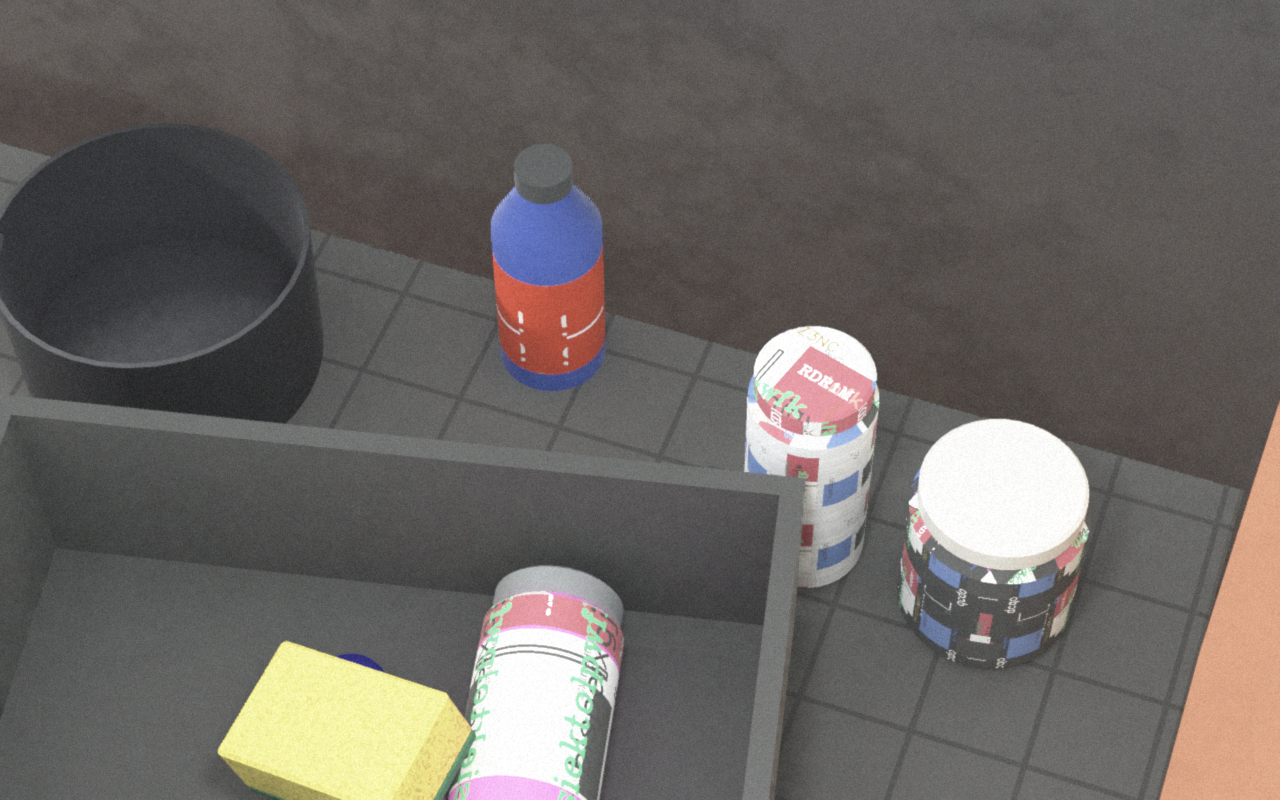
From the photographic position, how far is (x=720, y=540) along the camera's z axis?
125.8 cm

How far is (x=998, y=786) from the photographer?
1.26m

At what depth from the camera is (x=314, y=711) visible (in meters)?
1.19

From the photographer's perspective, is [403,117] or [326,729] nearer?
[326,729]

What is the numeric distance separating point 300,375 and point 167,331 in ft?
0.31

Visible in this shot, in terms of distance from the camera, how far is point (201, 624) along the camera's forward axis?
4.322 feet

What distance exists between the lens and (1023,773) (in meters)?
1.26

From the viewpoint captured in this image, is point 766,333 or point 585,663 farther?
point 766,333

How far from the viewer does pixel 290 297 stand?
52.60 inches

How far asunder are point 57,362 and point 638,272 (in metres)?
0.50

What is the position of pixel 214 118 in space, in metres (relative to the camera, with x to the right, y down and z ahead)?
(-0.289, -0.191, 1.744)

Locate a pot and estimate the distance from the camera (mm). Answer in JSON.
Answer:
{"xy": [163, 276], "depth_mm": 1457}

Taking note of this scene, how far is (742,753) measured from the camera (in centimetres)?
127.0

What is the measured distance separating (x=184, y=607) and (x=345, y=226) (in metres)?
0.52

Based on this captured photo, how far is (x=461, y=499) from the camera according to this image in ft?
4.13

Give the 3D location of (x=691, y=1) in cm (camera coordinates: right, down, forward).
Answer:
(3.0, -23.3, 149.6)

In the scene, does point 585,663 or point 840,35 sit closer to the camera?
point 585,663

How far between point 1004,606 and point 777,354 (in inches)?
6.53
